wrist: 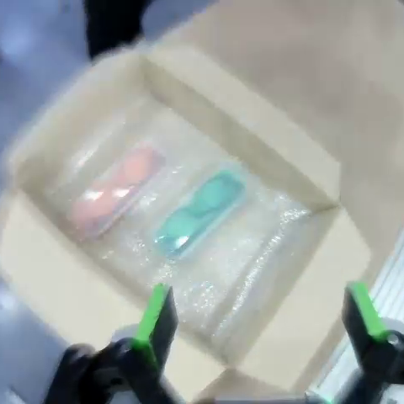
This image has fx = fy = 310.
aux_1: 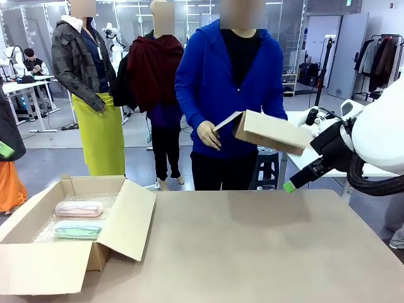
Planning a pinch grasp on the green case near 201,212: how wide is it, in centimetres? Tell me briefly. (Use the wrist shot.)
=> The estimated width of the green case near 201,212 is 4.7 cm.
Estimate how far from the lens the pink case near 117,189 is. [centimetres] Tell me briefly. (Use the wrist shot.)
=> Along the camera's viewing axis, the pink case near 117,189 is 42.7 cm out.
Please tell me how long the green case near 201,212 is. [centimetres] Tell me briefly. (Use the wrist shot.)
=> Tip to tip, the green case near 201,212 measures about 15.7 cm.
